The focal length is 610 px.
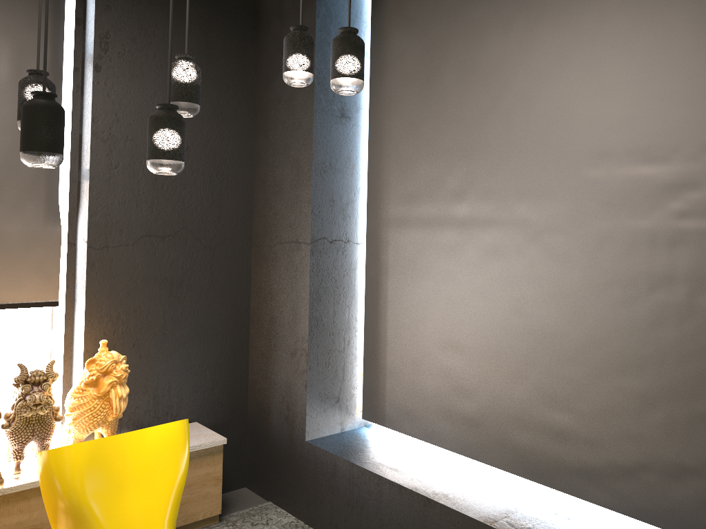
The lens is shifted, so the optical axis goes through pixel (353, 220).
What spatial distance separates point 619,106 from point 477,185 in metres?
0.85

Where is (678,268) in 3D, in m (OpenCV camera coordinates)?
(1.35, 0.20, 2.53)

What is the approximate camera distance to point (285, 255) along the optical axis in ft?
13.0

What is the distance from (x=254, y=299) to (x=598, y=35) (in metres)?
2.69

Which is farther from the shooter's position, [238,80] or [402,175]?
[238,80]

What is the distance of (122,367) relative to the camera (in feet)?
10.5

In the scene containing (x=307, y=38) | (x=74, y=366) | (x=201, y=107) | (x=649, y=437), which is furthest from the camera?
(x=201, y=107)

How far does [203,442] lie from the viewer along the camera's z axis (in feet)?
11.7

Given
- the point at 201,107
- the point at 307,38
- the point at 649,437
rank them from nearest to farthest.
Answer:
1. the point at 307,38
2. the point at 649,437
3. the point at 201,107

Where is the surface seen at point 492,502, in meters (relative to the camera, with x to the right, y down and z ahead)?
(0.67, 1.35, 2.92)

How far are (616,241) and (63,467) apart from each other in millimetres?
2527

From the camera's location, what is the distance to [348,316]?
3951 mm

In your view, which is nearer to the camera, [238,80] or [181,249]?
[181,249]

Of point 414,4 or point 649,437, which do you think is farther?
point 414,4

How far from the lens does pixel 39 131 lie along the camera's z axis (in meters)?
1.85

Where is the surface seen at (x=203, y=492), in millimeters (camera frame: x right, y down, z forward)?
(-880, 1604, 3596)

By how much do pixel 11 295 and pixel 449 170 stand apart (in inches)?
103

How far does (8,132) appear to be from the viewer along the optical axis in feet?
11.4

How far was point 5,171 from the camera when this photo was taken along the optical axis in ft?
11.4

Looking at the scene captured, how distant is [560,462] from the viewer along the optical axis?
2901 millimetres

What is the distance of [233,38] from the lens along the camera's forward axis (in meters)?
4.18

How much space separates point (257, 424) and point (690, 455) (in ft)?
8.70

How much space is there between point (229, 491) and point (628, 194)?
10.5 feet
